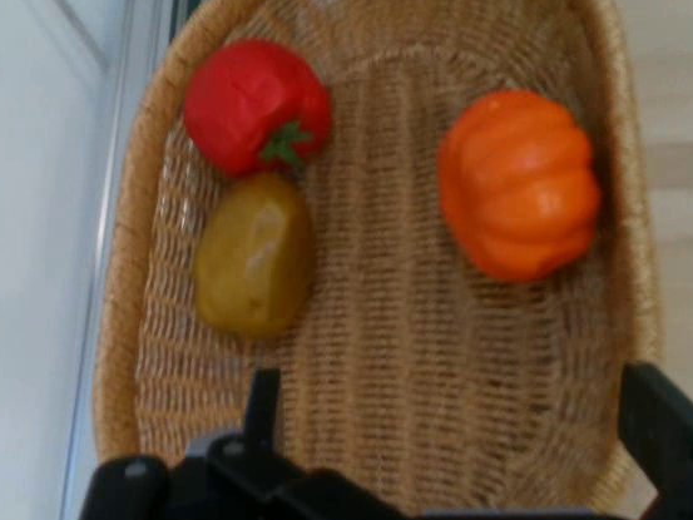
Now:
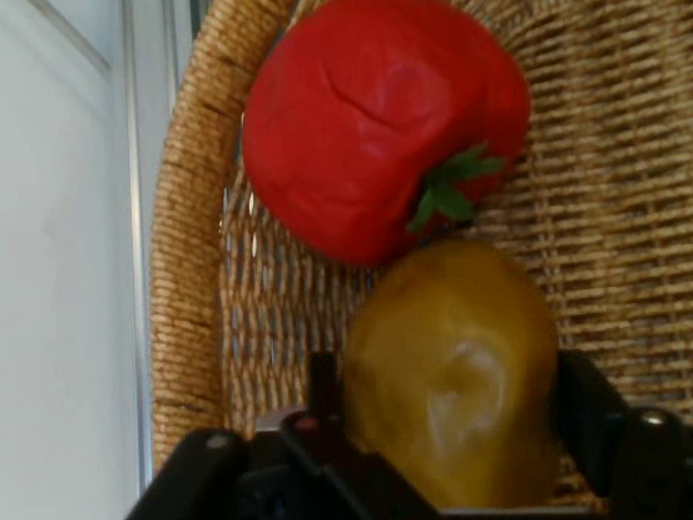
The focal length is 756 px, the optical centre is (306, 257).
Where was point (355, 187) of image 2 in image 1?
[235, 130]
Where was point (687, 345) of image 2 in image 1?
[380, 234]
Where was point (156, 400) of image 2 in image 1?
[116, 224]
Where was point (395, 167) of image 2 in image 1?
[255, 123]
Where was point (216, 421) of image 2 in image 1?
[145, 247]
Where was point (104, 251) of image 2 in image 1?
[81, 181]
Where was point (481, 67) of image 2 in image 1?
[303, 85]
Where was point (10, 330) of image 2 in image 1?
[15, 213]
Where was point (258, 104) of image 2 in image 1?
[195, 85]
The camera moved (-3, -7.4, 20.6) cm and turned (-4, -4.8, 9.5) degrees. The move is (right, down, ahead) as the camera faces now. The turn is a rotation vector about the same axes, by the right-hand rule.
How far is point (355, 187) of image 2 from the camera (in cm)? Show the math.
Same point in image 1: (235, 130)
Lens distortion: small
Without the rotation = (235, 130) rotated by (4, 4.8, -9.5) degrees = (273, 84)
Disparity in y = 84 − 187 = -103 px
Pixels from centre = 84 − 257 = -173 px
Depth = (focal length × move down − pixels from centre × move ahead) ÷ disparity = (756 × (-7.4) − (-173) × 20.6) ÷ (-103) = (-5594.4 − (-3563.8)) ÷ (-103) = -2030.6 ÷ (-103) = 19.7 cm
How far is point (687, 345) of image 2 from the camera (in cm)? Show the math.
Same point in image 1: (380, 234)
Lens distortion: small
Without the rotation = (380, 234) rotated by (4, 4.8, -9.5) degrees = (436, 163)
Disparity in x = 436 − 687 = -251 px
Pixels from centre = 436 − 306 = 130 px
Depth = (focal length × move right − pixels from centre × move ahead) ÷ disparity = (756 × (-3) − 130 × 20.6) ÷ (-251) = (-2268 − 2678) ÷ (-251) = -4946 ÷ (-251) = 19.7 cm
